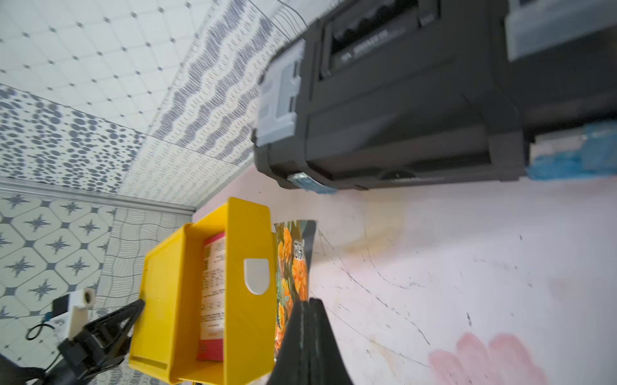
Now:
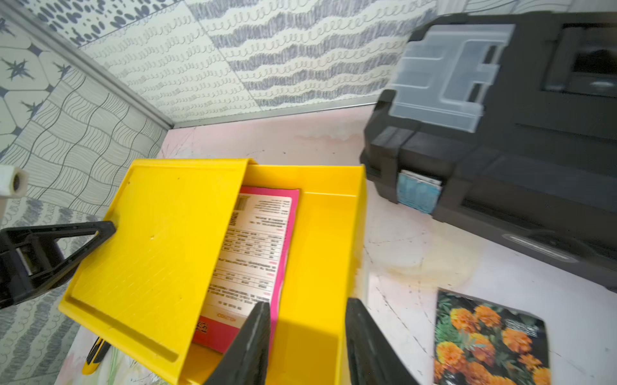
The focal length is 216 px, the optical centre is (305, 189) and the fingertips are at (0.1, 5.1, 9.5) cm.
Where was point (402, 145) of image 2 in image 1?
[269, 164]
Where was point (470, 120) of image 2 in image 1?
[290, 126]
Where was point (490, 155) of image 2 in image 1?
[301, 145]
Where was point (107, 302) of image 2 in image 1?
[146, 351]
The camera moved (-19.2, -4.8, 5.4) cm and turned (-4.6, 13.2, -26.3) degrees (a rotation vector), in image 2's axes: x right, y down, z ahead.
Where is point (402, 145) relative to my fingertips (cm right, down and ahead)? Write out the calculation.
Match in image 1: (269, 164)
Lens distortion: small
Without the rotation = (269, 164) rotated by (4.6, -13.2, 26.3) degrees = (236, 118)
Disparity in x = 236 - 402 = -166 px
Pixels from centre = 236 - 305 = -69 px
Depth = (focal length × move right - pixels from centre × move ahead) / disparity = (216 × (-19.2) - (-69) × 5.4) / (-166) = (-4147.2 - (-372.6)) / (-166) = -3774.6 / (-166) = 22.7 cm
Right of the camera ≈ 10.2 cm
Down from the camera ≈ -4.2 cm
Offset = (right, down, depth) - fingertips = (10.2, -4.2, 22.7) - (0.1, 5.1, 9.5) = (10.1, -9.3, 13.2) cm
If I closed now, would that point be between the fingertips? no
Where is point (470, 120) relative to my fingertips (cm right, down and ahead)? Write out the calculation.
Match in image 1: (290, 126)
Lens distortion: small
Without the rotation = (290, 126) rotated by (4.6, -13.2, 26.3) degrees = (275, 93)
Disparity in x = 275 - 470 = -195 px
Pixels from centre = 275 - 305 = -30 px
Depth = (focal length × move right - pixels from centre × move ahead) / disparity = (216 × (-19.2) - (-30) × 5.4) / (-195) = (-4147.2 - (-162)) / (-195) = -3985.2 / (-195) = 20.4 cm
Right of the camera ≈ 15.6 cm
Down from the camera ≈ -6.1 cm
Offset = (right, down, depth) - fingertips = (15.6, -6.1, 20.4) - (0.1, 5.1, 9.5) = (15.5, -11.2, 10.9) cm
If I closed now, would that point be between the fingertips? no
